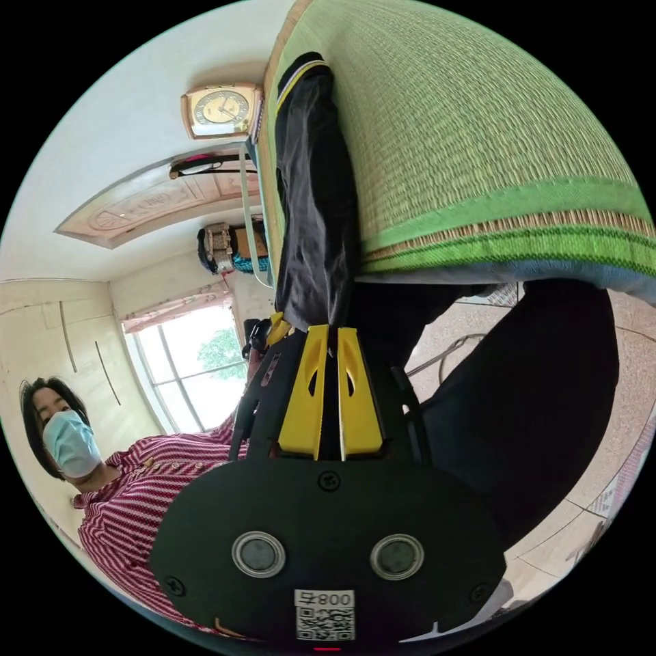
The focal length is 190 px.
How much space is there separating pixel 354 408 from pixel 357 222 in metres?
0.163

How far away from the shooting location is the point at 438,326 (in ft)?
2.151

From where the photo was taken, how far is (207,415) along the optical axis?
2.823 metres

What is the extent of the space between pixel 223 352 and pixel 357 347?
308.7 centimetres

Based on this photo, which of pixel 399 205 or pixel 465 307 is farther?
pixel 465 307

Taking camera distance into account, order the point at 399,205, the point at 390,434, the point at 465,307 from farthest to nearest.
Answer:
the point at 465,307, the point at 399,205, the point at 390,434

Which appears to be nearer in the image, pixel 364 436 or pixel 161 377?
pixel 364 436

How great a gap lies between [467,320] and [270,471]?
0.686 metres

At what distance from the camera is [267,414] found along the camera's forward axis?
0.068m

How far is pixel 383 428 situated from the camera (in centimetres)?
6.4

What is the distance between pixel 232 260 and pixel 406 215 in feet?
7.028

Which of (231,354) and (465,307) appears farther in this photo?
(231,354)

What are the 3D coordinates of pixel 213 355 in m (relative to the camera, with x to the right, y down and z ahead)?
(-1.760, 0.329, 2.671)

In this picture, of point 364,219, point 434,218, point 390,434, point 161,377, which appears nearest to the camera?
point 390,434

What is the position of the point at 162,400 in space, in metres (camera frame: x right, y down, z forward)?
(-2.859, 1.141, 2.478)

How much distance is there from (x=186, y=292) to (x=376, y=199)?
2.871 metres

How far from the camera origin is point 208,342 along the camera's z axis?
2598 mm

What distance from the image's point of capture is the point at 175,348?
2.449 m

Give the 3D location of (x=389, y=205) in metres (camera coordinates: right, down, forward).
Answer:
(0.047, -0.095, 0.118)

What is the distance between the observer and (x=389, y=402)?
0.239 ft

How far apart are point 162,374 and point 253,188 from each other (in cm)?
305.3

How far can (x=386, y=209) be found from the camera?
123mm

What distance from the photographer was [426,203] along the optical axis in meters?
0.090
